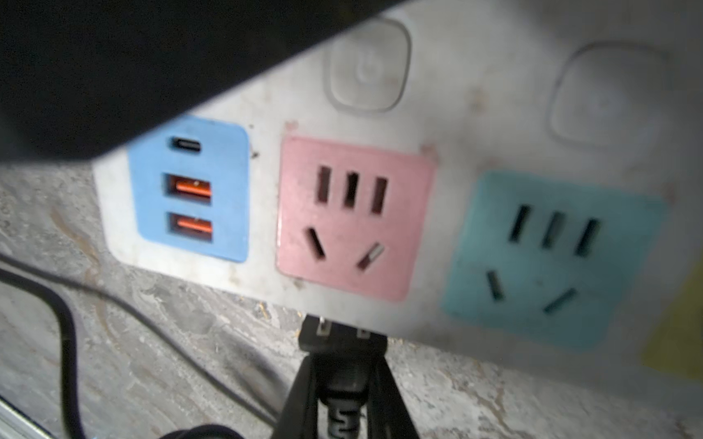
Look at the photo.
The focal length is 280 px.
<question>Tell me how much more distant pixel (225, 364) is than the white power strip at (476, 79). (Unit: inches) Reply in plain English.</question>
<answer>Pixel (225, 364) is more remote from the camera than the white power strip at (476, 79) by 3.1in.</answer>
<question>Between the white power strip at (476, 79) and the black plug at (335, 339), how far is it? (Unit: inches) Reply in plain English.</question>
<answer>The segment joining the black plug at (335, 339) and the white power strip at (476, 79) has a length of 2.8in.</answer>
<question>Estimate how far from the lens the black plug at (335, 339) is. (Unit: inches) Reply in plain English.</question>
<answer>In camera coordinates, the black plug at (335, 339) has a depth of 3.2in.</answer>
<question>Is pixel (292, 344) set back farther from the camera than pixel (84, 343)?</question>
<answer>No</answer>
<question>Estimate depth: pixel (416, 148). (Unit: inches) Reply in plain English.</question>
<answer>In camera coordinates, pixel (416, 148) has a depth of 2.3in.</answer>
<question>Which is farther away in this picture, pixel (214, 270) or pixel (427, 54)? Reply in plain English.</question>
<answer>Between pixel (214, 270) and pixel (427, 54), the one lying at greater depth is pixel (214, 270).</answer>
